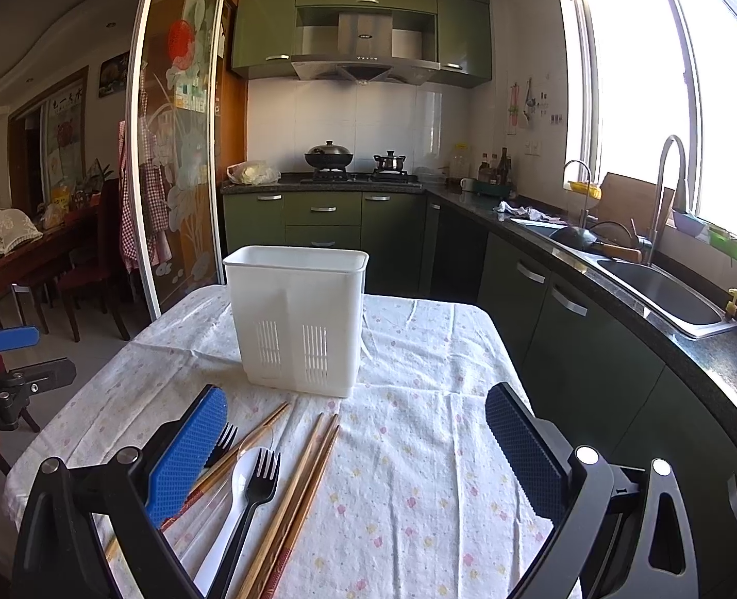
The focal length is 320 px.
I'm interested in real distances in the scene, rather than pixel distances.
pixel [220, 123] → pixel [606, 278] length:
7 feet
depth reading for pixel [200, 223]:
5 feet
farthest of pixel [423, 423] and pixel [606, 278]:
pixel [606, 278]
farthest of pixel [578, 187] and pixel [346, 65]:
pixel [346, 65]
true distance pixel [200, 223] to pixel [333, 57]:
4 feet
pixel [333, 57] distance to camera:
5 feet
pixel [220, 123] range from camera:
5 feet
